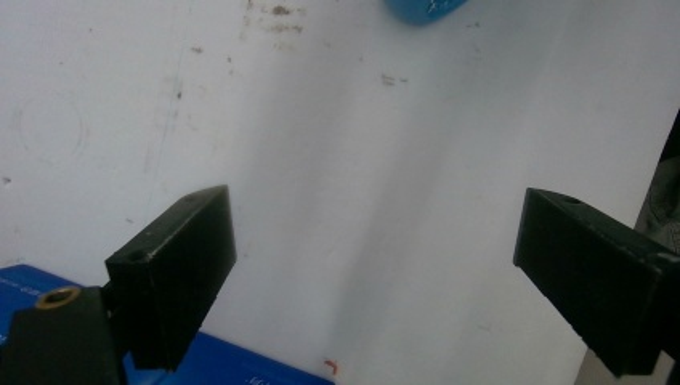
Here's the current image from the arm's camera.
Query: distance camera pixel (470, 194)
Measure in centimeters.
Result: About 21.2 cm from the camera.
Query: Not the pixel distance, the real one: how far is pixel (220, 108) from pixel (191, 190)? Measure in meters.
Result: Around 0.058 m, point to point.
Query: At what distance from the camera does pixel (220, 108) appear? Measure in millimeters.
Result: It's roughly 227 mm from the lens.
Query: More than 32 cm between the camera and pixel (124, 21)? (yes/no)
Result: no
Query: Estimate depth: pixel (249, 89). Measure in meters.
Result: Roughly 0.224 m from the viewpoint.
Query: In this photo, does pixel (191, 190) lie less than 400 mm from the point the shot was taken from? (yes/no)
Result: yes
